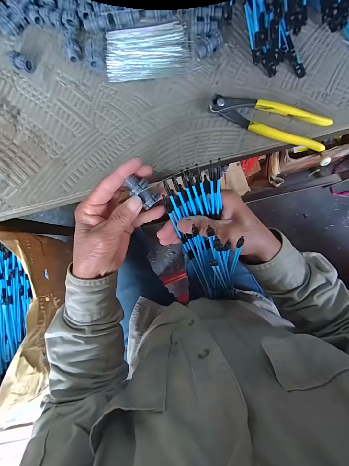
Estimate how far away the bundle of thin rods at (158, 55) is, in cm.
32.7
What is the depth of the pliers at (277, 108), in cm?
30.4
